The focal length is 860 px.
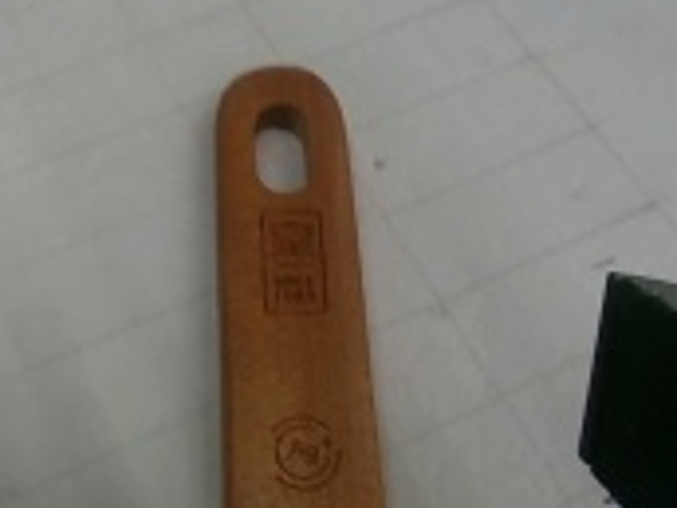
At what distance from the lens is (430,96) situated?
18.2cm

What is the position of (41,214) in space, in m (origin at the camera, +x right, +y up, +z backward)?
(-0.056, 0.008, -0.156)

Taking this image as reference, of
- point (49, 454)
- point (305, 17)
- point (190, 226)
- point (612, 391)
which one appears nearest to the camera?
point (612, 391)

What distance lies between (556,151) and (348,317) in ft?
0.20

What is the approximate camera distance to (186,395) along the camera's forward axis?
144 mm

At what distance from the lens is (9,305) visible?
0.15 metres

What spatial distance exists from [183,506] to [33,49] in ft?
0.33

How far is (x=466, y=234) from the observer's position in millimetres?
168

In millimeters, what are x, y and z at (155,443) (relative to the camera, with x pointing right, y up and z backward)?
(-31, -32, -139)

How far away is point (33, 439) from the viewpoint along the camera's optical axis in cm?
13.6

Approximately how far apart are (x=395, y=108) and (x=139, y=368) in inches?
2.95

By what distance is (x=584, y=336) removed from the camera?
16.2 cm

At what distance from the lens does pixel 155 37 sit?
0.590 feet

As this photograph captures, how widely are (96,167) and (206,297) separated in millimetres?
35

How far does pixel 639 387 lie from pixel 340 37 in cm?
11.1

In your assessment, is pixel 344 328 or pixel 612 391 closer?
pixel 612 391

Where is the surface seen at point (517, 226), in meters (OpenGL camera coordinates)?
(0.032, 0.005, -0.170)

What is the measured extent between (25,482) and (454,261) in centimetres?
8.6

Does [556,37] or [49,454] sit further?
[556,37]

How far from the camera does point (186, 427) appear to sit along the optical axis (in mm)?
142

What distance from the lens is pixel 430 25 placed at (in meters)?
0.19

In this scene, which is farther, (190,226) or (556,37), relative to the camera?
(556,37)

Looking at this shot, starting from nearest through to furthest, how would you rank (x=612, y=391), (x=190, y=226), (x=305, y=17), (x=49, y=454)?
1. (x=612, y=391)
2. (x=49, y=454)
3. (x=190, y=226)
4. (x=305, y=17)
